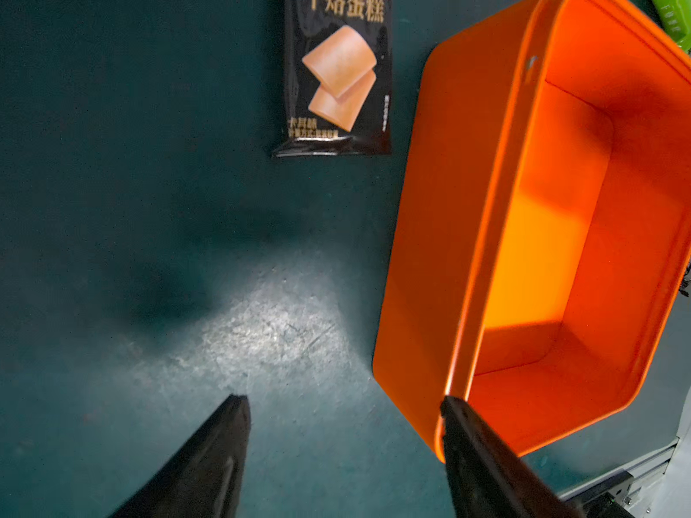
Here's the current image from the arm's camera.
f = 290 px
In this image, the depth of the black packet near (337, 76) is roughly 104 mm.
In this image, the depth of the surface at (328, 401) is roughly 157 mm.
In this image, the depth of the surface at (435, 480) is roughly 219 mm.
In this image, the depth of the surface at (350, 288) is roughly 145 mm.
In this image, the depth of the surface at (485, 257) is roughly 102 mm.
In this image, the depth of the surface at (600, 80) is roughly 151 mm.
